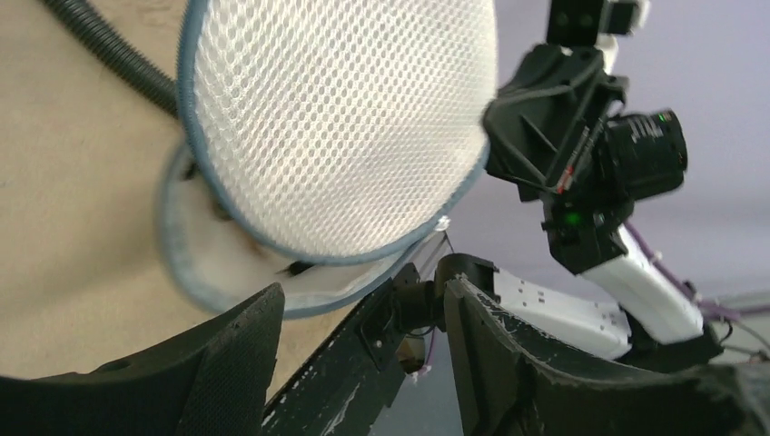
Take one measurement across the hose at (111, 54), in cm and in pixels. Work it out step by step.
Real size ≈ 2.5 cm
Opposite edges: (103, 63), (125, 40)
Size in the image = √((125 − 103)² + (63 − 40)²) = 32 px
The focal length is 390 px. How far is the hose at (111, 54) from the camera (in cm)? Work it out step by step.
Depth = focal length × real size / size in the image = 390 × 2.5 / 32 = 30.5 cm
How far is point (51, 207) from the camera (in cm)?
25.3
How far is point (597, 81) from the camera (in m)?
0.264
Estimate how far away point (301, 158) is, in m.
0.165
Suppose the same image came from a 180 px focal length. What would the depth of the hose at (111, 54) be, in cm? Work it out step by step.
Depth = focal length × real size / size in the image = 180 × 2.5 / 32 = 14.1 cm
